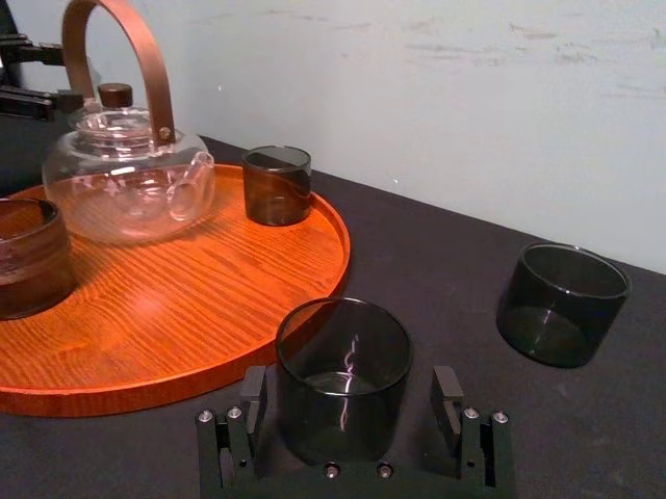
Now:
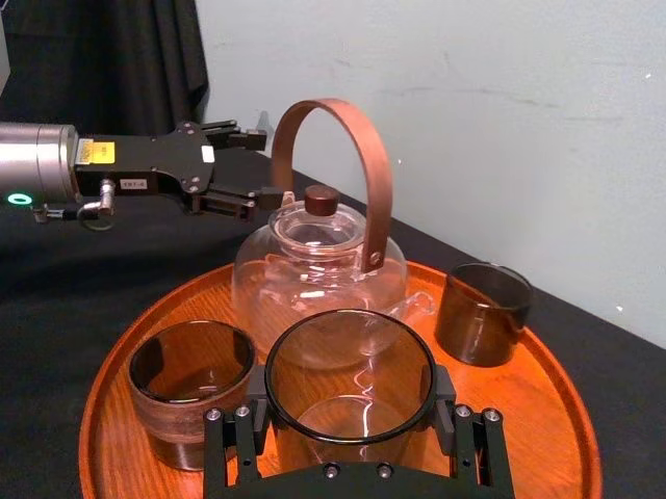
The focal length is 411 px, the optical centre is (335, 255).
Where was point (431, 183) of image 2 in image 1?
[249, 104]
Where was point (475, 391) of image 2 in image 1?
[272, 240]
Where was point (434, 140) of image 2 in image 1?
[244, 63]
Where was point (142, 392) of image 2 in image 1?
out of view
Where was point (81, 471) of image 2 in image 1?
out of view
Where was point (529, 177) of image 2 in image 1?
[319, 84]
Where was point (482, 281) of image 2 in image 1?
[277, 161]
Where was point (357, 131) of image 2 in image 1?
[124, 18]
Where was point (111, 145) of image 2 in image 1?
out of view
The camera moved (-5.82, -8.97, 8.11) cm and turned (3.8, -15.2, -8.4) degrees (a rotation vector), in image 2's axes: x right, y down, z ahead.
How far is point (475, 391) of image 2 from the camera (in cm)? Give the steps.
Match in image 1: (272, 240)
Lens distortion: small
Corrected for the turn = (272, 240) rotated by (-3.8, 15.2, 8.4) degrees = (382, 266)
Disparity in y = 266 - 391 = -125 px
Pixels from centre = 266 - 255 = 11 px
Depth = (focal length * move down - pixels from centre * move ahead) / disparity = (411 * (-8.97) - 11 * 8.11) / (-125) = (-3686.67 - 89.21) / (-125) = -3775.88 / (-125) = 30.2 cm
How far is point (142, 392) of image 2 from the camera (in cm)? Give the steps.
Match in image 1: out of view, so can't triangulate
Depth by eye ~ 20.8 cm
